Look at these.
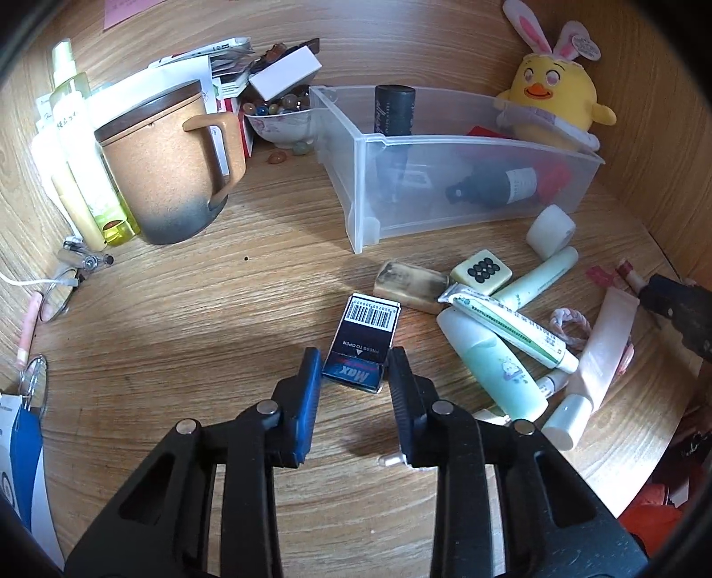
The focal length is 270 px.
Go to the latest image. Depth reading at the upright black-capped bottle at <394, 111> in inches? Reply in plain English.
Approximately 6 inches.

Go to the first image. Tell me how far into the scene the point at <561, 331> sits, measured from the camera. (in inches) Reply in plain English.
Roughly 5 inches from the viewpoint.

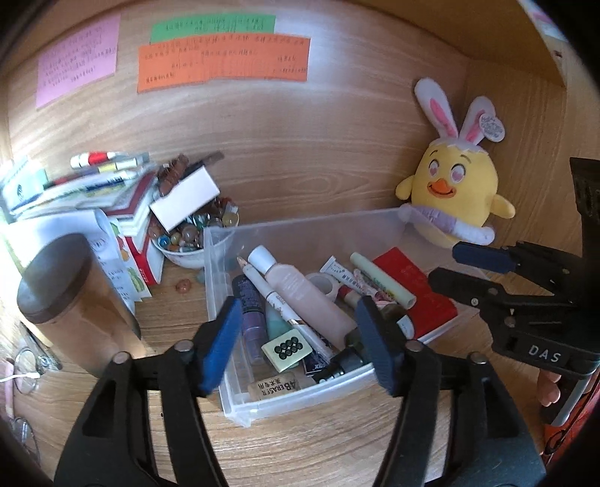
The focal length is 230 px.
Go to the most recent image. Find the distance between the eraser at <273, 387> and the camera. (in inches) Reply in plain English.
It's 6 inches away.

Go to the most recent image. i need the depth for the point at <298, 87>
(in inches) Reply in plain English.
The depth is 9 inches.

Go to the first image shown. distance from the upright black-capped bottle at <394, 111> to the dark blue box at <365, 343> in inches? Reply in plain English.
5 inches

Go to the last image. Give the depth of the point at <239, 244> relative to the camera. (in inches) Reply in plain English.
It's 9 inches away.

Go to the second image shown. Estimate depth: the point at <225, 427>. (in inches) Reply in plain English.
5 inches, roughly.

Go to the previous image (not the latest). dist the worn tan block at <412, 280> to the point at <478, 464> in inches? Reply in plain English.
Best guess: 4 inches.

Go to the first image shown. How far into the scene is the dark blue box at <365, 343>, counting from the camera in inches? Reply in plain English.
5 inches from the camera.

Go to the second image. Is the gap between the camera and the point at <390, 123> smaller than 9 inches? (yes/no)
no

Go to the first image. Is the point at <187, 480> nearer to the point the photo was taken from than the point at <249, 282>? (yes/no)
yes

